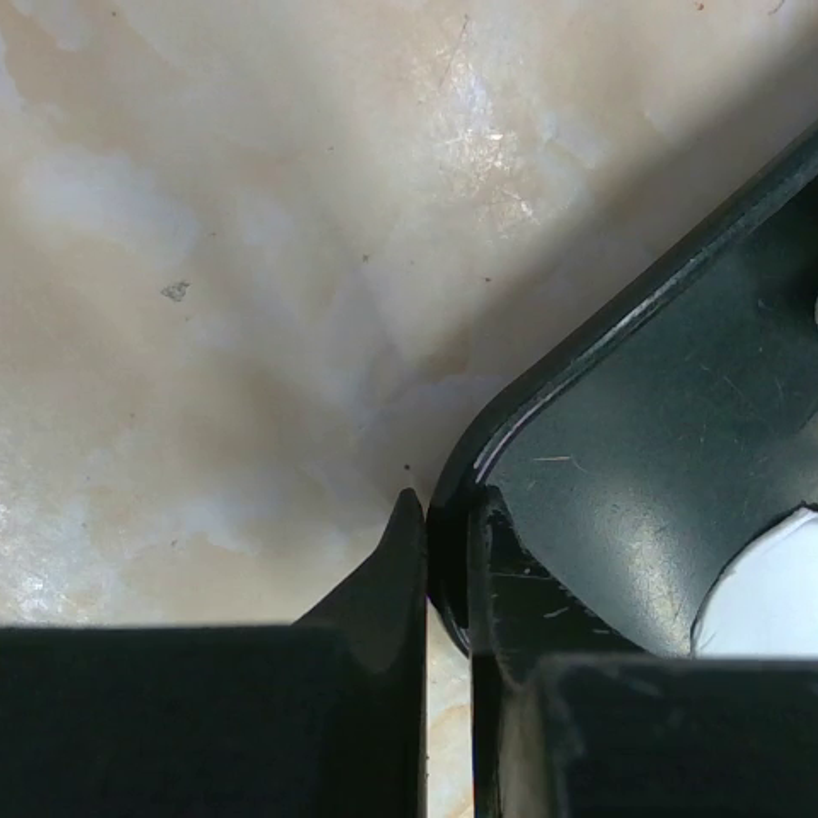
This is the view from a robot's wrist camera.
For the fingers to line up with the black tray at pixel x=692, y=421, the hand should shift 2.2 in right.
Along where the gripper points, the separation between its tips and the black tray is 1.1 in.
